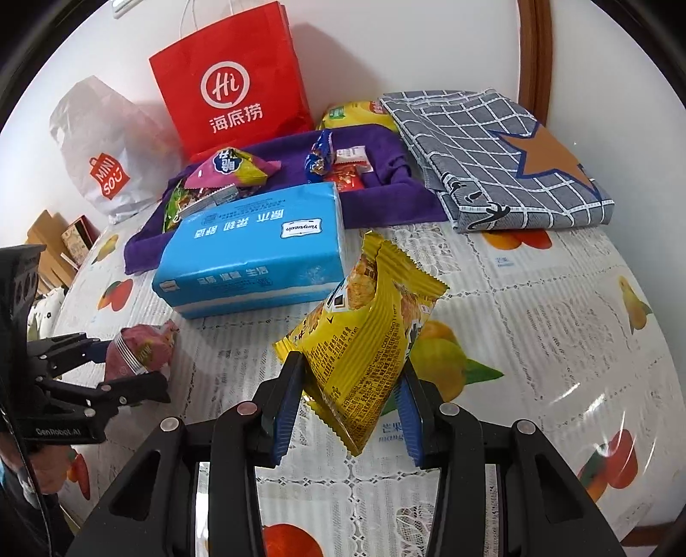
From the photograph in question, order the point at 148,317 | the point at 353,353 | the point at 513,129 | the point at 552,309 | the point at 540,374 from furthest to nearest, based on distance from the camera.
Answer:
the point at 513,129, the point at 148,317, the point at 552,309, the point at 540,374, the point at 353,353

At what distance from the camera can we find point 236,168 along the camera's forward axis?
27.4 cm

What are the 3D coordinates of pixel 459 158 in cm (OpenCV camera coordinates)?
(12.6, -15.1, 25.3)

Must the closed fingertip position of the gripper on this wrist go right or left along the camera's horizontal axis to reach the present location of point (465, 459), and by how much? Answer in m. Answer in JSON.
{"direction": "right", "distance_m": 0.029}

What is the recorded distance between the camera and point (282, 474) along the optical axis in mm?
127

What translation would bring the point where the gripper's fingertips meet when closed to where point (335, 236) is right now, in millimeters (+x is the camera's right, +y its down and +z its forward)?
(-9, -71, 34)

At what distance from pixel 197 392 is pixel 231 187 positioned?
18.5 cm

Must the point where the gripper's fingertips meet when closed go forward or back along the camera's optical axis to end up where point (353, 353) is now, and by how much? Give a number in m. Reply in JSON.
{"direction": "back", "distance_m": 0.042}

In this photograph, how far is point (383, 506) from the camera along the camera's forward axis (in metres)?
0.112

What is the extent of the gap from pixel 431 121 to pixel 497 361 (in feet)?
1.187

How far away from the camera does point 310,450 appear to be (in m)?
0.135

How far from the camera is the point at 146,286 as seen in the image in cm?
25.0

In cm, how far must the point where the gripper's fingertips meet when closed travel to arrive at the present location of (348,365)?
4.2

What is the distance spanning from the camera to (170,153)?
35.6cm

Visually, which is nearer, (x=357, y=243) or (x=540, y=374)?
(x=540, y=374)

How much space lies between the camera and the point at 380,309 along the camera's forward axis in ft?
0.279

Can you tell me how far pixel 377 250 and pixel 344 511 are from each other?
142 mm

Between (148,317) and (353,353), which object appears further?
(148,317)

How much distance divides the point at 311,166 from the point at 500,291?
0.230 m

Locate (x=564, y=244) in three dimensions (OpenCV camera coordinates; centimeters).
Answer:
(22.9, -5.0, 20.7)

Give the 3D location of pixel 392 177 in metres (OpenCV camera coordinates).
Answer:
(0.046, -0.118, 0.252)

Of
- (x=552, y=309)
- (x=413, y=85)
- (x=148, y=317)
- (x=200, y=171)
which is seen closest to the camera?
(x=552, y=309)

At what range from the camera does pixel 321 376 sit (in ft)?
0.311

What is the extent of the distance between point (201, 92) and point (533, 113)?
647 millimetres

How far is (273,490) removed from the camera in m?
0.121

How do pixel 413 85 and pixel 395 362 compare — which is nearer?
pixel 395 362

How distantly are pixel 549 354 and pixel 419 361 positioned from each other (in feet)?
0.333
